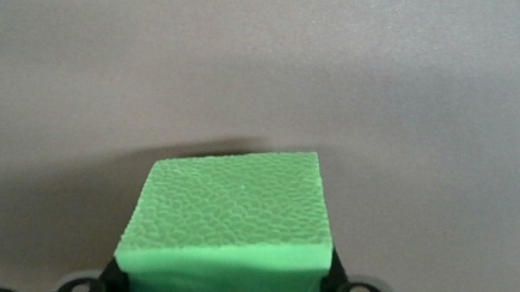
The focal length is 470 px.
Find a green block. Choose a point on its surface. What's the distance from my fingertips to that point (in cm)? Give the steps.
Where the fingertips would meet: pixel (231, 264), depth ≈ 16.4 cm
Green block: pixel (224, 250), depth ≈ 11.9 cm
Forward = object depth − fingertip depth = 11.9 − 16.4 = -4.5 cm
Right of the fingertips ≈ 0.1 cm
Down from the fingertips ≈ -2.1 cm
Total distance = √(forward² + right² + down²) = √((-4.5)² + 0.1² + (-2.1)²) = 5.0 cm
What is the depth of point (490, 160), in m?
0.230
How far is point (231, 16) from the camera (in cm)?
19.0
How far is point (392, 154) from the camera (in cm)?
21.7
